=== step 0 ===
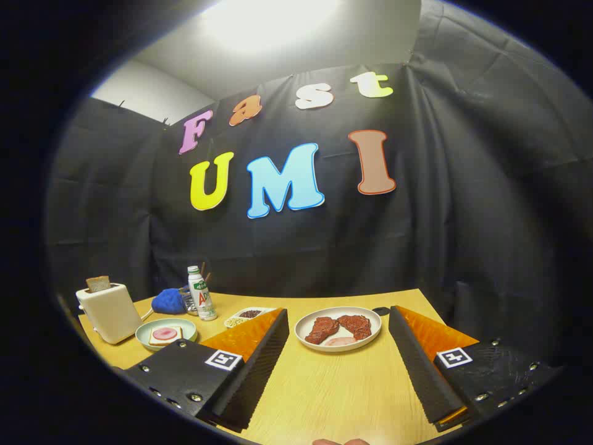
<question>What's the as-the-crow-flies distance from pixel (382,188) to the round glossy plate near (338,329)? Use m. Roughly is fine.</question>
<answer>0.58</answer>
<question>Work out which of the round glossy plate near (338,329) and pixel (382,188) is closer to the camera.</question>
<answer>round glossy plate near (338,329)</answer>
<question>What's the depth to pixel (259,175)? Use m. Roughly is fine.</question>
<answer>0.88</answer>
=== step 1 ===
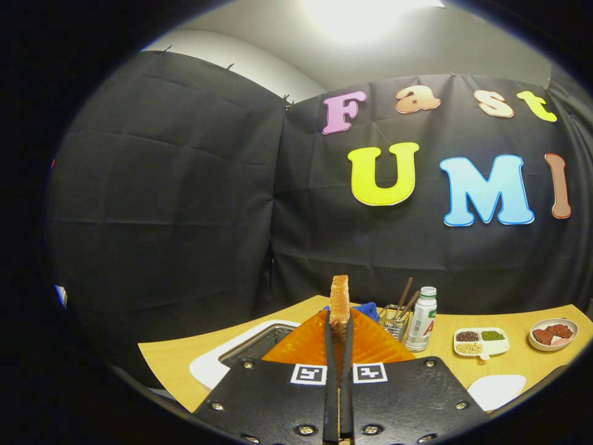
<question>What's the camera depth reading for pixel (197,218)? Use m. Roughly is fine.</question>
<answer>0.86</answer>
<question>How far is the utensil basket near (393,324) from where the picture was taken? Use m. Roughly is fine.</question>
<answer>0.39</answer>
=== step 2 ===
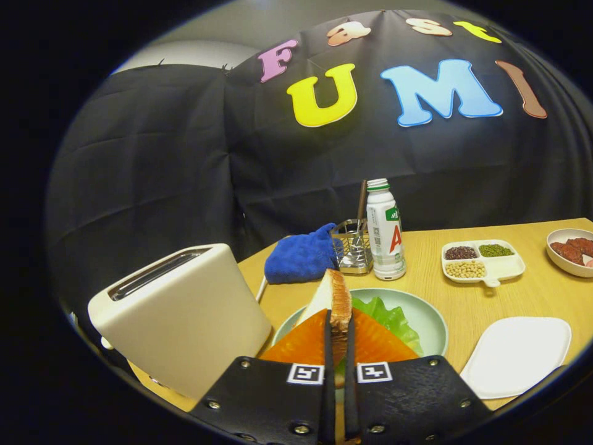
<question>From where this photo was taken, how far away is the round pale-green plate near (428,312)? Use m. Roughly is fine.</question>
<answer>0.18</answer>
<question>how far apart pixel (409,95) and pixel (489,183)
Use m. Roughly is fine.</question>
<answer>0.42</answer>
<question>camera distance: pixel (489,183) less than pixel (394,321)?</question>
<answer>no</answer>
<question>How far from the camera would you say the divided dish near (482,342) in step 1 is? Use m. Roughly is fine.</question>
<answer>0.25</answer>
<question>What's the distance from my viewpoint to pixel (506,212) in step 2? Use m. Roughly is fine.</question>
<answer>0.37</answer>
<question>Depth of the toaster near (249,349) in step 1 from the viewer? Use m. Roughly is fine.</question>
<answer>0.23</answer>
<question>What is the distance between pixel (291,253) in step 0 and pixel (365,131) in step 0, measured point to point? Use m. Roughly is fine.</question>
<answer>0.66</answer>
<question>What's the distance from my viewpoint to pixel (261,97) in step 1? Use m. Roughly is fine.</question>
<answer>1.07</answer>
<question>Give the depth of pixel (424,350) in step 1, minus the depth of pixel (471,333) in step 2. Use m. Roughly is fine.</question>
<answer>0.19</answer>
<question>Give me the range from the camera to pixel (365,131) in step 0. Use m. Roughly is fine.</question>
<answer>0.74</answer>
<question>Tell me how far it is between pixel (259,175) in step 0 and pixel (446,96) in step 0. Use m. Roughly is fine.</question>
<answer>0.94</answer>
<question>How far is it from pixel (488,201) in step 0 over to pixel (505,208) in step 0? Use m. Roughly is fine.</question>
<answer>0.07</answer>
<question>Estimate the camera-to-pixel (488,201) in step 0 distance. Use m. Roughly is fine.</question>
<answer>0.43</answer>
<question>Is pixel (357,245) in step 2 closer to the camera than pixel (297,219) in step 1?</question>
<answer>yes</answer>
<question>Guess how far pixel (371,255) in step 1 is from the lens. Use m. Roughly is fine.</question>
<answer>0.77</answer>
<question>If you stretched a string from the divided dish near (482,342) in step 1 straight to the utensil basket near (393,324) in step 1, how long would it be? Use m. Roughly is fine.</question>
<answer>0.26</answer>
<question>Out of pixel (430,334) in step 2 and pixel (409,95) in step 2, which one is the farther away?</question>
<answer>pixel (409,95) in step 2</answer>
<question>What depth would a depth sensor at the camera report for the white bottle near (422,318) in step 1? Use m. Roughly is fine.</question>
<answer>0.33</answer>
